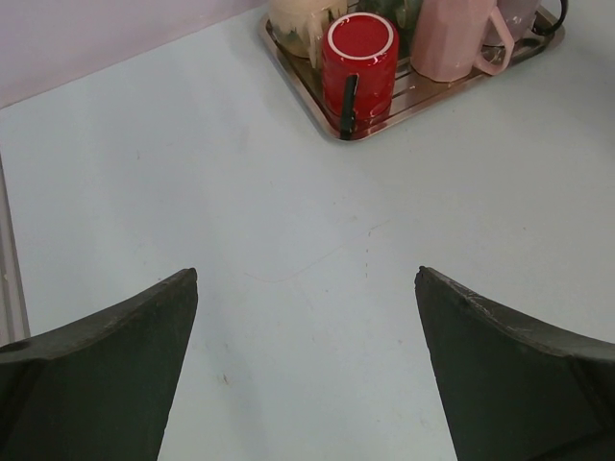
- Counting items across the picture from one side, which side, left or right, should you count from for the pink handle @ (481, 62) to be counted before the red mug?
- Right.
- Relative to the pink handle, is steering to the right a move toward or away from it?
- Toward.
- In which direction, left or right, would the metal tray @ (417, 93) travel across the frame if it were brought toward the middle?
- Left.
- Looking through the wrist camera, on which side of the gripper would you find the red mug: right or left?
- Right.
